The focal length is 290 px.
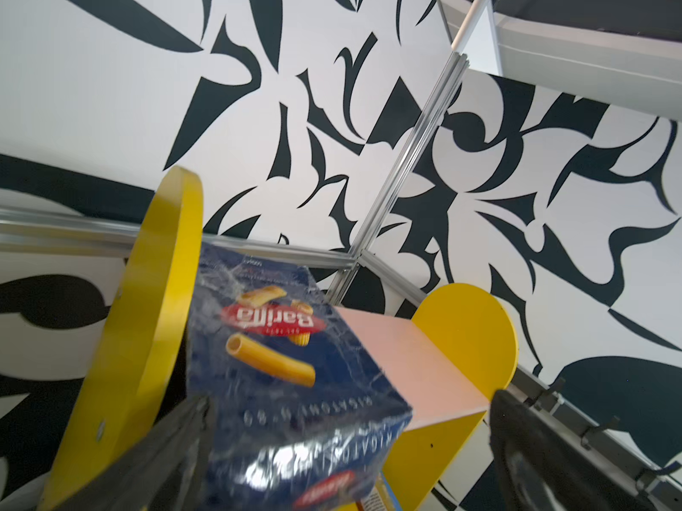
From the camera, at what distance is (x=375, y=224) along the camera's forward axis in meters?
0.730

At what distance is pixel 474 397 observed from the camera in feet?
1.505

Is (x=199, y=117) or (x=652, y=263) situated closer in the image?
(x=199, y=117)

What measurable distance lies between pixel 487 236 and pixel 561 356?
24.4 cm

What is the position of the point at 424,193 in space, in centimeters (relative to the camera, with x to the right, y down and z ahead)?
(20.3, -14.1, 68.2)

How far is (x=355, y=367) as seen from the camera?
8.49 inches

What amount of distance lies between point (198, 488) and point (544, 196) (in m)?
0.660

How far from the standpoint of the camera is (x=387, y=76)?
0.523m

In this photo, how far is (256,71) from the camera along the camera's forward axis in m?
0.360

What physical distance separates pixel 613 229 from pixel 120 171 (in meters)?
0.745

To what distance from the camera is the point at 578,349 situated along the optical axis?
0.509 metres

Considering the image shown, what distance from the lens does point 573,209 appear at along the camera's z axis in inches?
20.53

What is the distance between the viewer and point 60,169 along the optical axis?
0.941 feet

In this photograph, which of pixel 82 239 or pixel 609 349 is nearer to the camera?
pixel 82 239

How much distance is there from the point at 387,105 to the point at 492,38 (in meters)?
0.667

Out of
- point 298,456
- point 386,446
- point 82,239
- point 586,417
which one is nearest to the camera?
point 298,456

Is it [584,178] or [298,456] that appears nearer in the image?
[298,456]

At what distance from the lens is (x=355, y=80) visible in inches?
18.87

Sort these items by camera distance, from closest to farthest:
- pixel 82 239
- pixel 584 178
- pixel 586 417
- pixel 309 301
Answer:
pixel 309 301, pixel 82 239, pixel 586 417, pixel 584 178

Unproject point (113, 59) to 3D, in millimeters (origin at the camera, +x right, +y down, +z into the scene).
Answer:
(-214, -173, 268)

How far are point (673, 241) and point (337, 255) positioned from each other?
600 millimetres

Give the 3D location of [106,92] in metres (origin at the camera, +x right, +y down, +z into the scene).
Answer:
(-0.227, -0.148, 0.278)

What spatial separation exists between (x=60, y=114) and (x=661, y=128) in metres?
0.826
